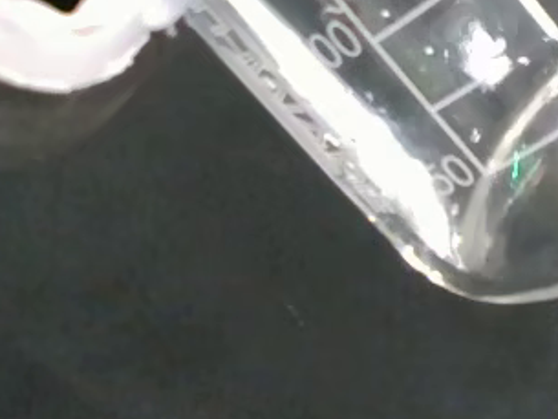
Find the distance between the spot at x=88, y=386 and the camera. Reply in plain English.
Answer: Looks like 24.5 centimetres.
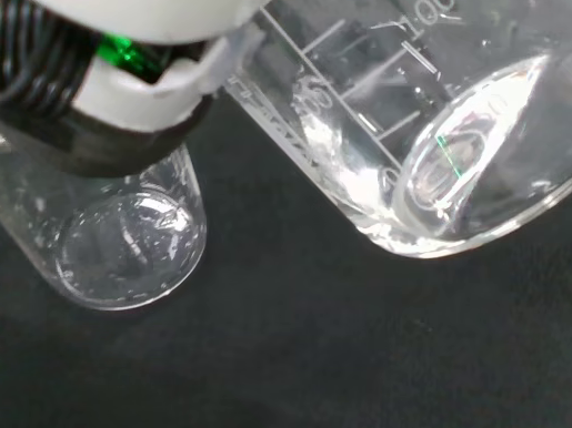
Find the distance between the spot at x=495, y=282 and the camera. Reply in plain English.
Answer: Looks like 24.7 centimetres.
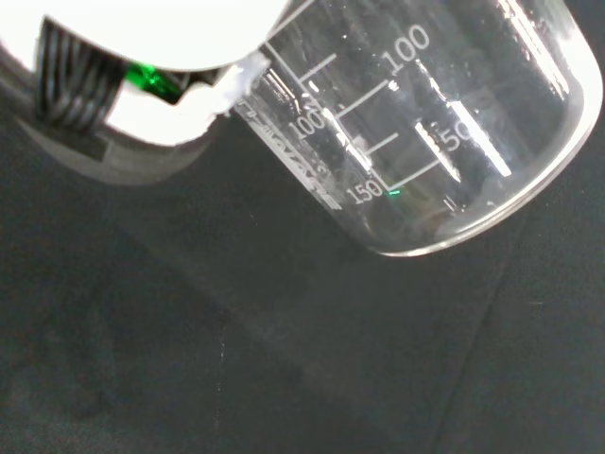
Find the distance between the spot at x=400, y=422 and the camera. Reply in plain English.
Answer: Looks like 34.7 centimetres.
